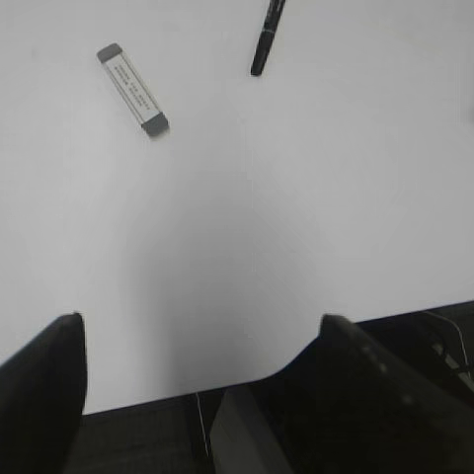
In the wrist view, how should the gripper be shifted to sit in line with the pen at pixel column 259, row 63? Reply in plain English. Just 4.0 centimetres right and 5.4 centimetres up.
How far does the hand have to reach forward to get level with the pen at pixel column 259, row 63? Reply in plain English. 21.9 centimetres more.
